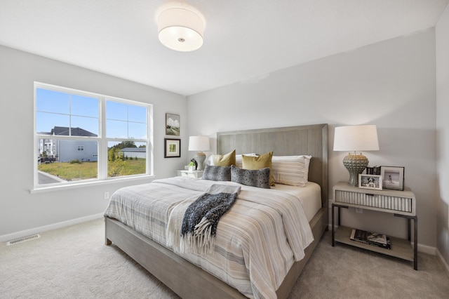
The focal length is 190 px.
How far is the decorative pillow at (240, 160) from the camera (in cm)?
301.0
